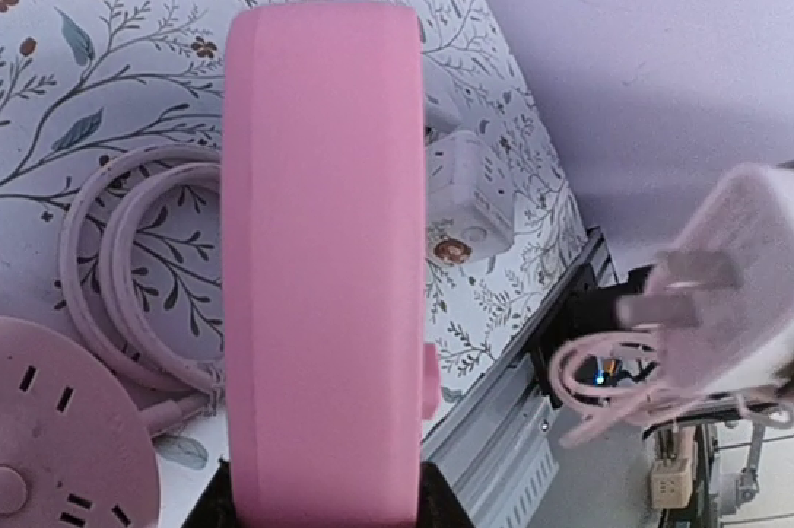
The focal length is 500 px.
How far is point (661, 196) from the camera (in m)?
0.532
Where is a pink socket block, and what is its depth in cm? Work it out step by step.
Position in the image: (324, 89)
Endpoints: (225, 298), (422, 293)
Span in pixels = sqrt((422 - 225)^2 + (298 - 293)^2) = 197 px
Physical span: about 2.8 cm
Depth = focal length * physical span / span in pixels = 500 * 2.8 / 197 = 7.1 cm
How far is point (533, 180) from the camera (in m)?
0.469
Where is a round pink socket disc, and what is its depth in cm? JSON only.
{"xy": [10, 473], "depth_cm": 10.4}
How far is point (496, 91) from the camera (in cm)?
47.2
